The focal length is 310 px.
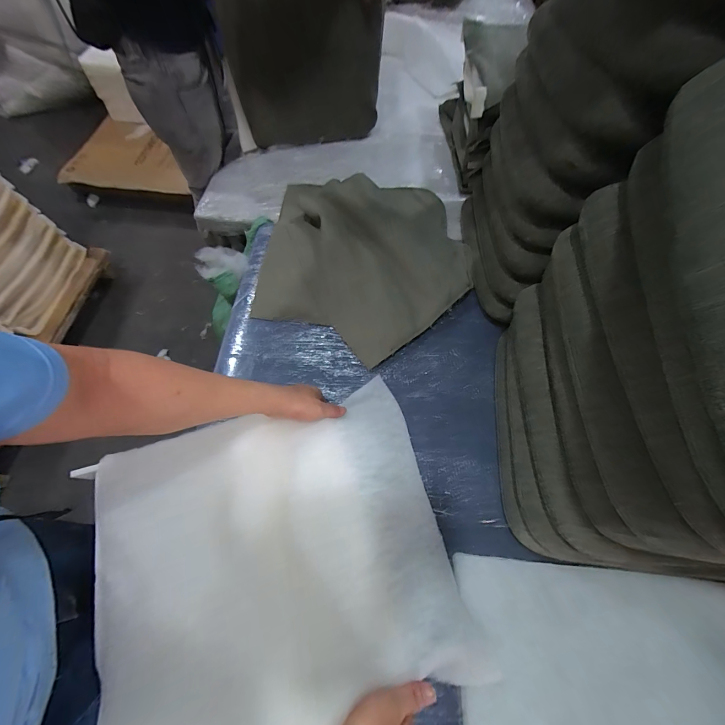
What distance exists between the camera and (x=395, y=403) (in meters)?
0.641

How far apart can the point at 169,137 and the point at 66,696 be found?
111.1 centimetres

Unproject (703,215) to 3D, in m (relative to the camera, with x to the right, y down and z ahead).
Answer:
(0.244, -0.105, 0.223)

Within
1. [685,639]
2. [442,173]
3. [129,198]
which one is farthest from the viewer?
[129,198]

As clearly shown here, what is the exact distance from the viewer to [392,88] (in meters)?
1.081

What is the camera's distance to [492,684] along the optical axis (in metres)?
0.445

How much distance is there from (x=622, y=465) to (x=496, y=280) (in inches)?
17.24

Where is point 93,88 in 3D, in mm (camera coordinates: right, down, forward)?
(-1582, -1615, 1840)

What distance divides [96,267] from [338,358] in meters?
1.462

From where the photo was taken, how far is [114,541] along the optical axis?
1.520ft

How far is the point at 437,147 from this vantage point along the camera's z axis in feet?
3.366

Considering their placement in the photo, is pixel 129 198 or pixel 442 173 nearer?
pixel 442 173

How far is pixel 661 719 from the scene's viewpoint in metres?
0.436

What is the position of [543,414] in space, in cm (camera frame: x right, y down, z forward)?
(27.4, 7.9, 47.2)

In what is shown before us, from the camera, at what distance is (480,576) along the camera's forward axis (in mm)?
506

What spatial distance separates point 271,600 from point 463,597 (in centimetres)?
28.9

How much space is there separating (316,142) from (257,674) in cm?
128.1

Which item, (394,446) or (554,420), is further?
(394,446)

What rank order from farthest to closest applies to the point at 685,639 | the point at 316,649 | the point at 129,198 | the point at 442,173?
1. the point at 129,198
2. the point at 442,173
3. the point at 685,639
4. the point at 316,649

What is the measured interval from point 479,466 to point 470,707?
0.338 metres

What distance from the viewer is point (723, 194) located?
21.6 centimetres

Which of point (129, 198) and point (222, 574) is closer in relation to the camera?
point (222, 574)

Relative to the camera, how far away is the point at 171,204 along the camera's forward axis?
1744 mm
